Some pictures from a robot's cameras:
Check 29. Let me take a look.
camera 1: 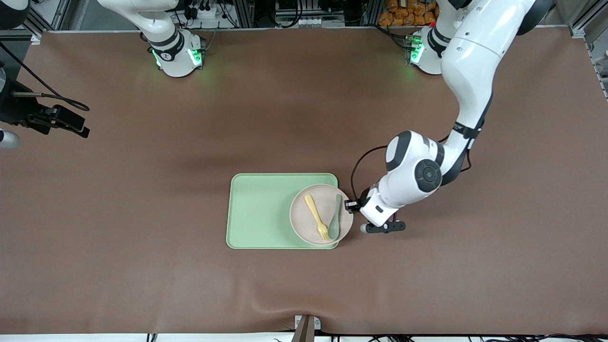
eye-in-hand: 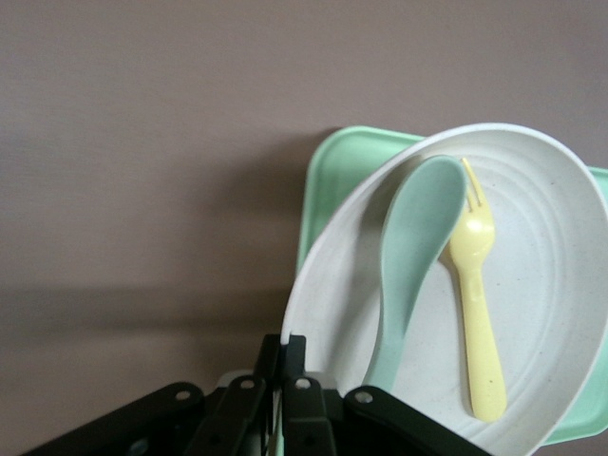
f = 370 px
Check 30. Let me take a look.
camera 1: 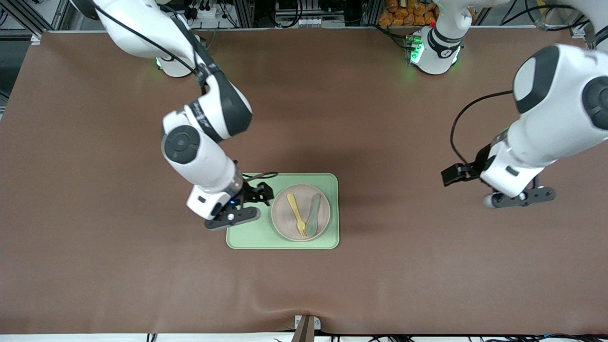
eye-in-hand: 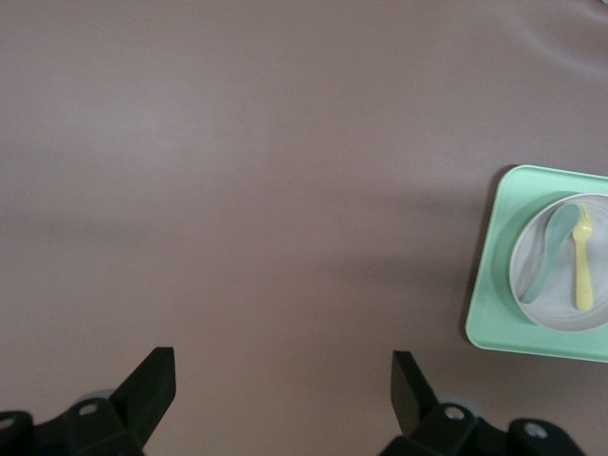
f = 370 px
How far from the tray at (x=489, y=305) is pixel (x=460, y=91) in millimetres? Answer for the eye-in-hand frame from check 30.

Approx. 296 mm.

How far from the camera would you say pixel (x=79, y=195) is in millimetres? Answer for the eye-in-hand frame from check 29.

Approx. 193 mm.

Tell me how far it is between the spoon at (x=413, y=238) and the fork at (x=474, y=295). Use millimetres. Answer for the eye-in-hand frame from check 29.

Approx. 63 mm.

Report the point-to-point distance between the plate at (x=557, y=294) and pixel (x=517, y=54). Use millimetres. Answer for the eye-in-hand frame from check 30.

Approx. 330 mm.

